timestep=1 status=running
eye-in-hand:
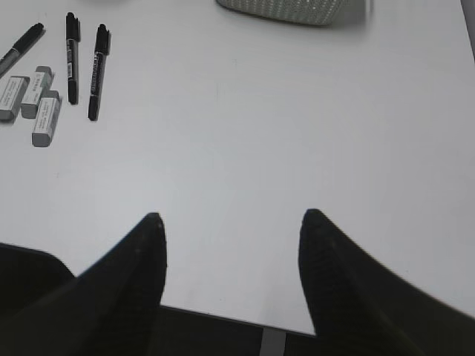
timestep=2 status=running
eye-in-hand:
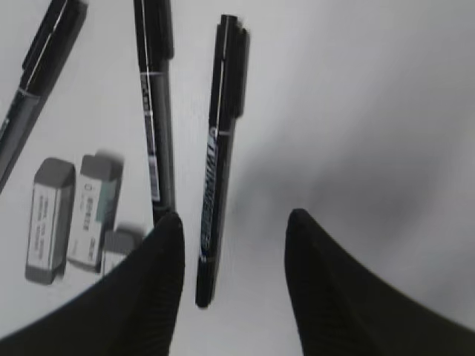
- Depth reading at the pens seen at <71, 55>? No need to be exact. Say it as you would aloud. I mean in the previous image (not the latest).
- Forty-two centimetres.
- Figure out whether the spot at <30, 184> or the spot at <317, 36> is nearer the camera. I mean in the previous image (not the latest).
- The spot at <30, 184>.
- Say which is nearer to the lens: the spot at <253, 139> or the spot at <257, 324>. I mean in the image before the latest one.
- The spot at <257, 324>.
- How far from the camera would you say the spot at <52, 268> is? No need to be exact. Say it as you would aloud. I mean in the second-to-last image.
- Thirty-one centimetres.
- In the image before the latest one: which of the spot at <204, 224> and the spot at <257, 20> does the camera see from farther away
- The spot at <257, 20>.
